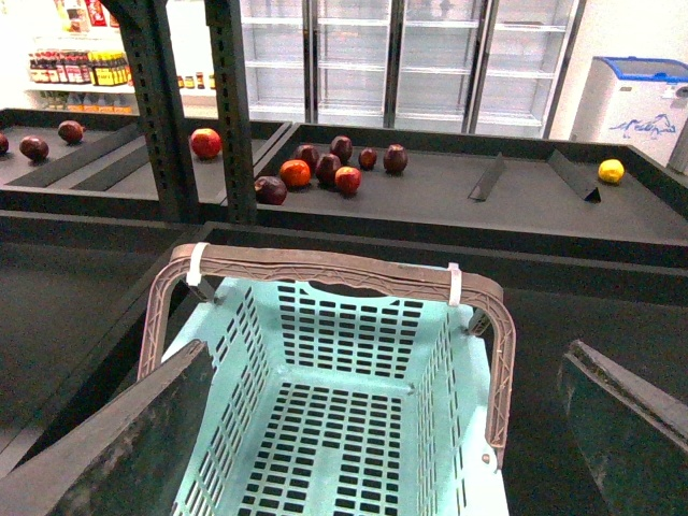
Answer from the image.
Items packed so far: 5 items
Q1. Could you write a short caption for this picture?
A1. A pale green basket with a brown handle waits in front of a nearly empty produce display in a shop.

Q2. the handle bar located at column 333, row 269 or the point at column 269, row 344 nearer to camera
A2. The handle bar located at column 333, row 269.

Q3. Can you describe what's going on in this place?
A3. This looks like a grocery store, with a mint-green perforated basket in the foreground and dark display bins behind it holding a few scattered red, dark and yellow round items. Farther back are empty white shelves behind glass, rows of bottles on the left and a white chest with a blue top on the right.

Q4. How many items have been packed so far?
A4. So far, 5 items have been packed.

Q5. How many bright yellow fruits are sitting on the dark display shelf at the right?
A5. There is one yellow fruit there.

